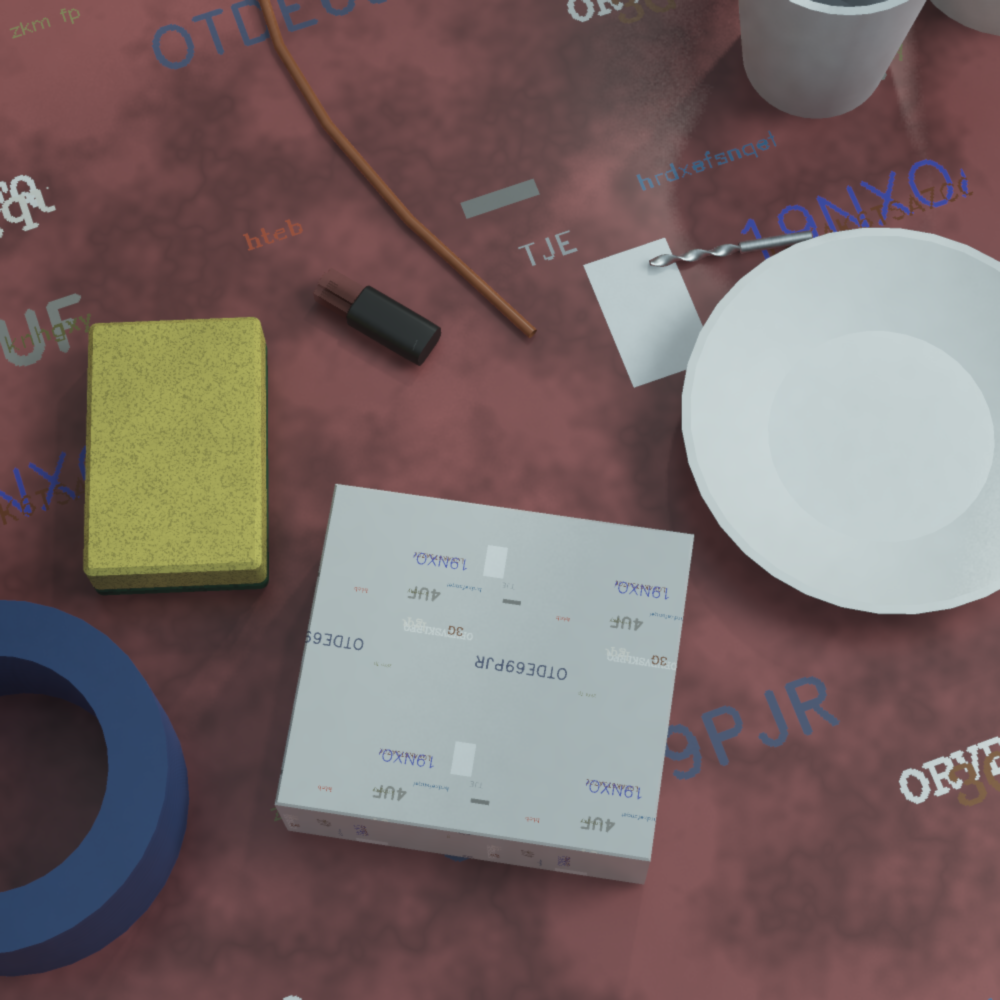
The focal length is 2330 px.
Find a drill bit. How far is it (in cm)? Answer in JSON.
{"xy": [732, 248], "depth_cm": 83.1}
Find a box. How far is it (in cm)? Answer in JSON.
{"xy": [487, 684], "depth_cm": 73.9}
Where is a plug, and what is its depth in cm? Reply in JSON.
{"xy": [378, 316], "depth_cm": 81.6}
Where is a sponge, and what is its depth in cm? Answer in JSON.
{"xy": [177, 457], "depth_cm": 78.5}
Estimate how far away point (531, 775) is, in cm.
72.9
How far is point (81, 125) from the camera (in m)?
0.855
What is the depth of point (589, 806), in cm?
72.6
